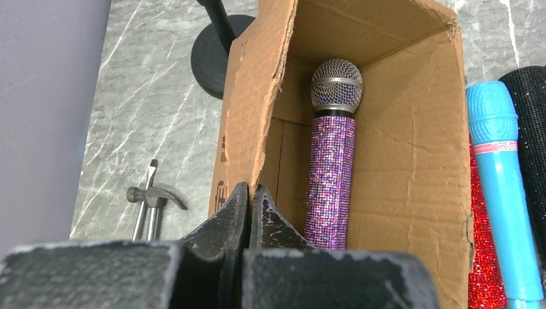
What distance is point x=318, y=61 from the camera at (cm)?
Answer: around 28.8 cm
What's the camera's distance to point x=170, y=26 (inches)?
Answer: around 15.5 in
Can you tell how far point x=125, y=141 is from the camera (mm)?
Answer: around 363 mm
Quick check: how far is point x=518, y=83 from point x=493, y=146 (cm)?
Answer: around 7.5 cm
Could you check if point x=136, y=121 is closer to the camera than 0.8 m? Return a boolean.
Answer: true
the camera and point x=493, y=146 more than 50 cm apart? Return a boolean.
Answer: false
